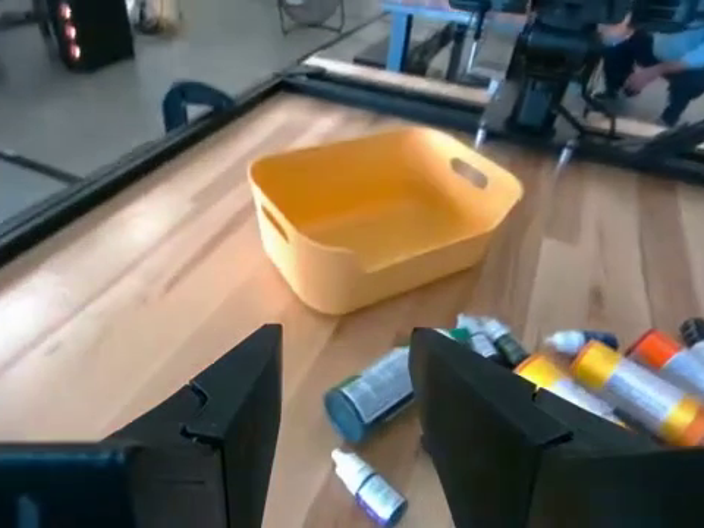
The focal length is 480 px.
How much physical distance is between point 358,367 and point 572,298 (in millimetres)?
207

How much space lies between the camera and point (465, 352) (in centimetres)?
9.3

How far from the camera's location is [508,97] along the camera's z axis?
0.708 metres

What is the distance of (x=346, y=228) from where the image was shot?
18.81 inches

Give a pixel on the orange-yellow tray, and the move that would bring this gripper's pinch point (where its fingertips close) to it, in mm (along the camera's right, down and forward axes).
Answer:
(374,213), offset (22, -72, 391)

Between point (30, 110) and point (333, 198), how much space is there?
123.46 inches

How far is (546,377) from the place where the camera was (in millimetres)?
313

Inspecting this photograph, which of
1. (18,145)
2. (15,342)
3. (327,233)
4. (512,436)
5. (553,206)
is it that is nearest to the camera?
(512,436)

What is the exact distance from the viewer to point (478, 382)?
79 millimetres

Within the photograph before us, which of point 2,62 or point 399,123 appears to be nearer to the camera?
point 399,123

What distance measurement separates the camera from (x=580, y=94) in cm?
66.3

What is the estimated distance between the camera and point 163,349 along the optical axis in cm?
33.7

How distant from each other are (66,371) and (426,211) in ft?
1.189

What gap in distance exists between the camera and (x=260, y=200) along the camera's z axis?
0.375m

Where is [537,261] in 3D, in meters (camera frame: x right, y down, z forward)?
(0.173, -0.002, 0.463)

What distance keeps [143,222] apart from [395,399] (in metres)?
0.312

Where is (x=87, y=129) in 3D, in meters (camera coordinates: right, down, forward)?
(-1.525, -0.772, 2.603)

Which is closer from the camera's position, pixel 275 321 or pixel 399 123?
pixel 275 321
